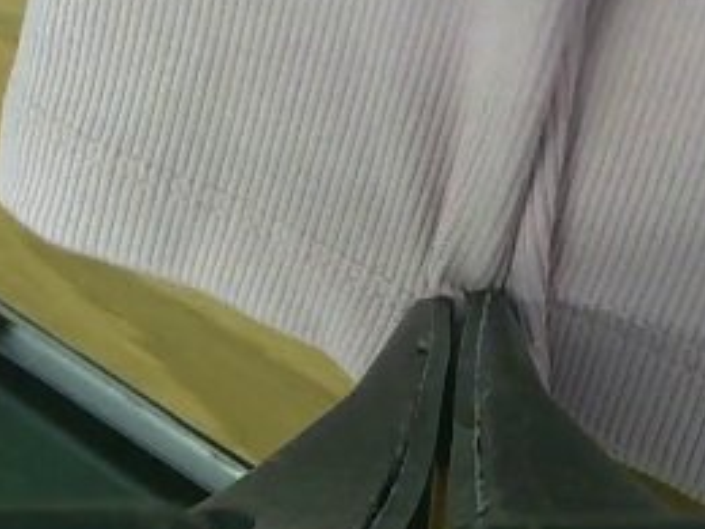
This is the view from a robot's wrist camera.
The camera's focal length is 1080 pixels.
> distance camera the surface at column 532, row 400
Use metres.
0.104m, roughly.
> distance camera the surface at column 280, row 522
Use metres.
0.078m, roughly.
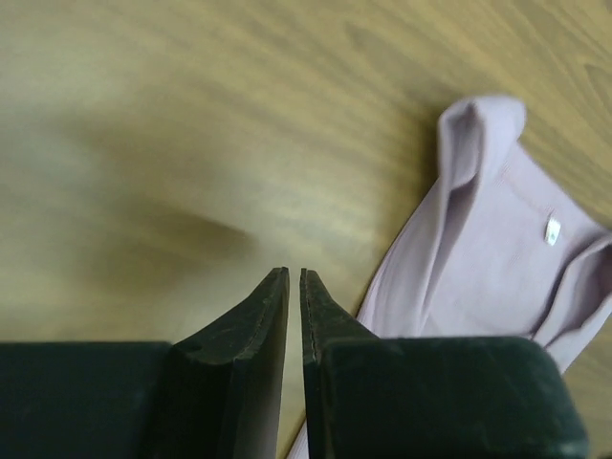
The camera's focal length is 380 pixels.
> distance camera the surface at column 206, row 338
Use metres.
0.080m, roughly.
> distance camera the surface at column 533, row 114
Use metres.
0.228m, roughly.
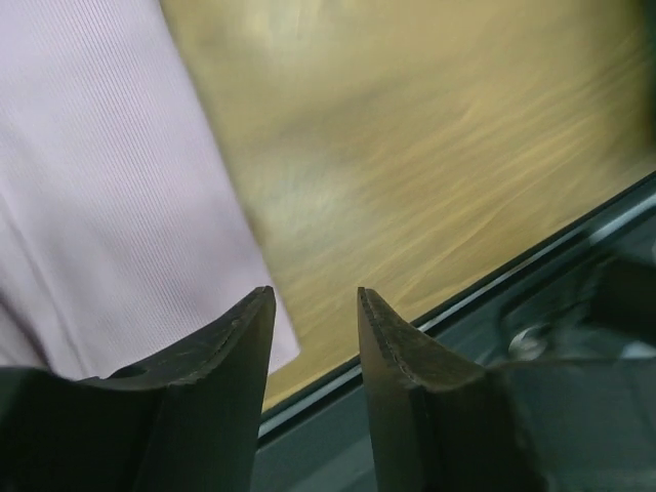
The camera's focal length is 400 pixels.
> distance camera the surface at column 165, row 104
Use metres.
0.173m, roughly.
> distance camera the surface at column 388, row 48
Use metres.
0.211m, roughly.
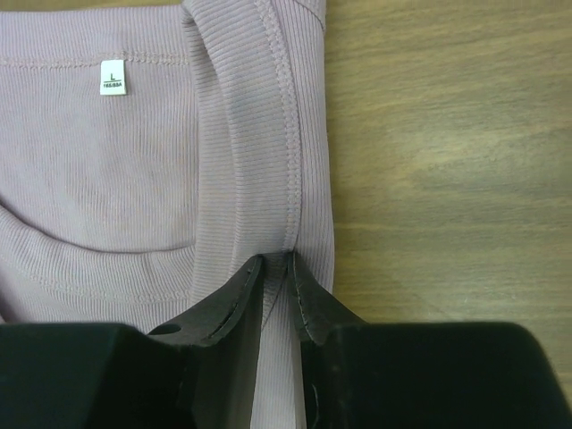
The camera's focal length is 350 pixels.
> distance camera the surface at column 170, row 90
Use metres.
0.158m, roughly.
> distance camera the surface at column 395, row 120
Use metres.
0.138m, roughly.
